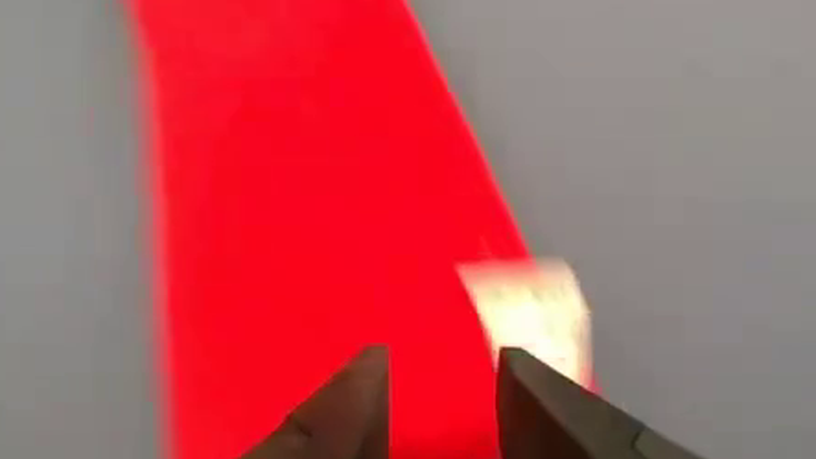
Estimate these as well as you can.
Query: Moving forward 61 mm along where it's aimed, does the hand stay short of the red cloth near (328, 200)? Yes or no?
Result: yes
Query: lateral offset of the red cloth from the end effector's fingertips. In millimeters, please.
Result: left 34 mm
